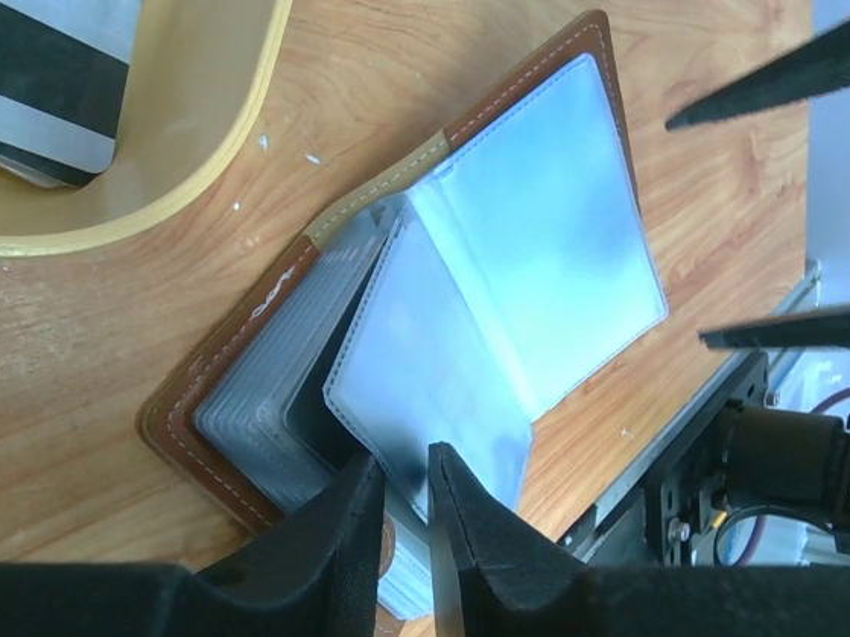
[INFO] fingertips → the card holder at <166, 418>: 2.0 in.
